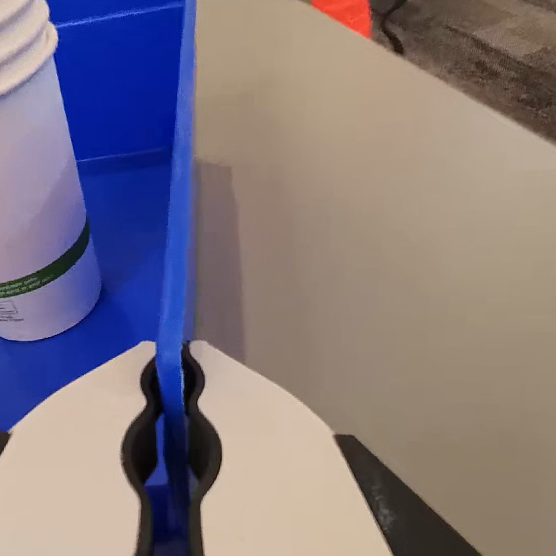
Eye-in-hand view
The spot at 553,530 and the spot at 74,87: which is further from the camera?
[A] the spot at 553,530
[B] the spot at 74,87
[B]
I'd like the distance from the camera to the spot at 347,330.
[A] 3 inches
[B] 9 inches
[C] 5 inches
[D] 16 inches
[B]
distance camera the spot at 343,193
[A] 12 inches
[B] 18 inches
[A]
What depth does the camera see the spot at 440,223 at?
[A] 11 inches
[B] 5 inches
[C] 3 inches
[D] 7 inches
[A]
Distance of the spot at 113,39 from camera < 20 inches?
[A] No
[B] Yes
[B]
I'm checking: the spot at 501,272 further than 20 inches from the camera?
[A] Yes
[B] No
[B]
